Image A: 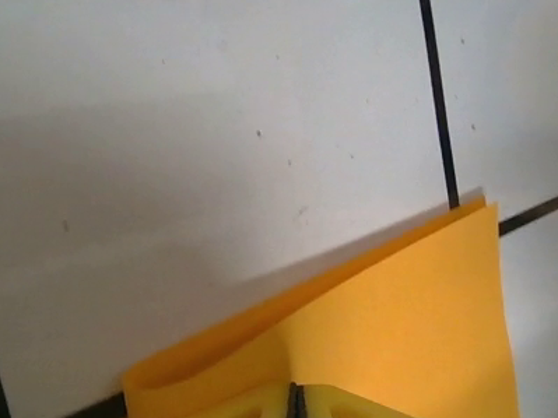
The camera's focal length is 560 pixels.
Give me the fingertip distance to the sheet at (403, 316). 33 millimetres
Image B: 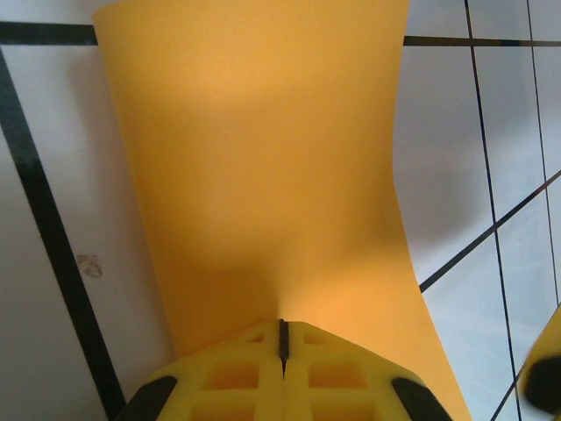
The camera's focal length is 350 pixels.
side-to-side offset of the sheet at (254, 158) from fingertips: 8 millimetres to the left
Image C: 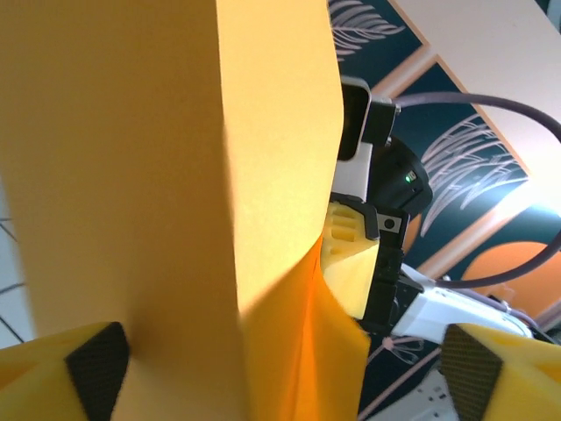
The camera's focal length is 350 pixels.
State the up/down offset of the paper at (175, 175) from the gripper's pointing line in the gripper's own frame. 44 millimetres up
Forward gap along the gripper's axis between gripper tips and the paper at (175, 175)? 6 millimetres
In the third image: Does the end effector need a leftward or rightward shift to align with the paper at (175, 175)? left
